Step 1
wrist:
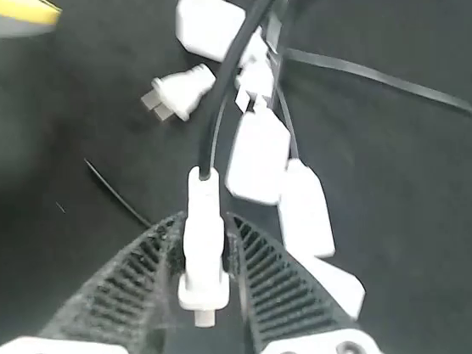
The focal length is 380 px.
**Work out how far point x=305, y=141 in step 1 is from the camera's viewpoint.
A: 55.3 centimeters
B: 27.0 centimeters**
B

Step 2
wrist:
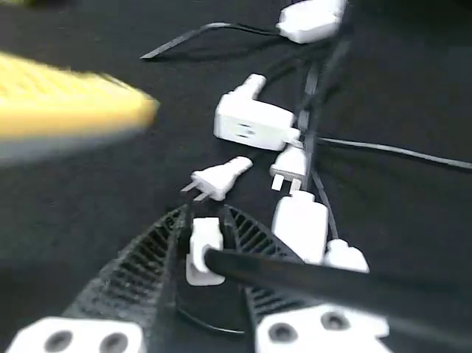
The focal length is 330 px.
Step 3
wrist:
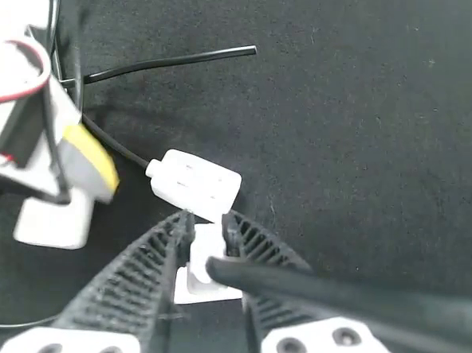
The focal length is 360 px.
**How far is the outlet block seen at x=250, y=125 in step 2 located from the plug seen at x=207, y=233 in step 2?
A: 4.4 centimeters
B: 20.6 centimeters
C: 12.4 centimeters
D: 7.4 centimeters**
C

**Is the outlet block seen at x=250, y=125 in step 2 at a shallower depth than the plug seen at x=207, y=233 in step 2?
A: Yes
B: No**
B

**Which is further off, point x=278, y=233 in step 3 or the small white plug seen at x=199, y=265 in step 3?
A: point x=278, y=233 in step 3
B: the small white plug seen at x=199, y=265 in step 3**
A

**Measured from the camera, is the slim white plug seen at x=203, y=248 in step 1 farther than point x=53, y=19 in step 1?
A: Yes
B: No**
B

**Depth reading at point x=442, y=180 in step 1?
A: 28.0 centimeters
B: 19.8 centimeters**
A

